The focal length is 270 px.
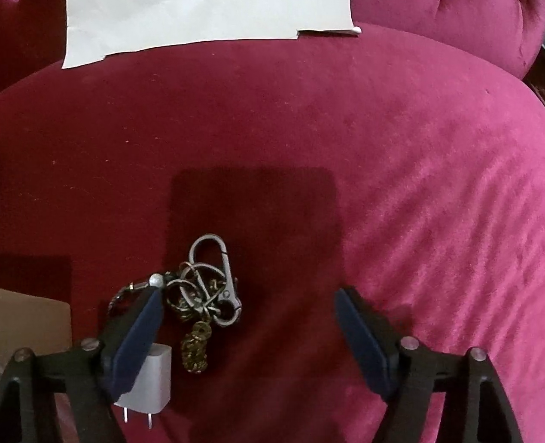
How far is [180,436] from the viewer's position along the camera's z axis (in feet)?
0.31

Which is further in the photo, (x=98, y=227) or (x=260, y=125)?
(x=260, y=125)

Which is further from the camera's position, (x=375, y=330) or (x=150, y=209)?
(x=150, y=209)

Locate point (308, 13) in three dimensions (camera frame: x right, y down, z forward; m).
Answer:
(0.038, -0.197, 0.193)

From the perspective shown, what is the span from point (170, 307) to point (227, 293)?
0.100ft

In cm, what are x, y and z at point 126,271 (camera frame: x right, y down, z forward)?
(-7.5, 2.6, 12.1)

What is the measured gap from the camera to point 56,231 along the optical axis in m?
0.12

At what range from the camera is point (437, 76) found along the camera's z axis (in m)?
0.19

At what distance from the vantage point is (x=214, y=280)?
119mm

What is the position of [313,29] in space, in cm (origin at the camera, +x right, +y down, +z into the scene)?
(4.1, -17.3, 19.2)

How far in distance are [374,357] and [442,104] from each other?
0.20 meters

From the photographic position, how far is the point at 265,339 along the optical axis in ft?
0.38

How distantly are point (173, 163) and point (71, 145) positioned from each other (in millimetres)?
92

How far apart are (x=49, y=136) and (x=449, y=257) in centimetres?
30.0

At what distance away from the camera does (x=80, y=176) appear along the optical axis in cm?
13.8

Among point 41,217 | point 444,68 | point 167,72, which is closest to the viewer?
point 41,217

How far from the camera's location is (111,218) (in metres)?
0.13

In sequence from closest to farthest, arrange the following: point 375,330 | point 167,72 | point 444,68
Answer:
point 375,330
point 167,72
point 444,68

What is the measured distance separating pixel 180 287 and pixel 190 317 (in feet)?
0.05

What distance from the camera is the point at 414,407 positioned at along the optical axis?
0.152 feet

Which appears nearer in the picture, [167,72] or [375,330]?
[375,330]

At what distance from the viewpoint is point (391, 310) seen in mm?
120

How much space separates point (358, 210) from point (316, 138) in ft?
0.16
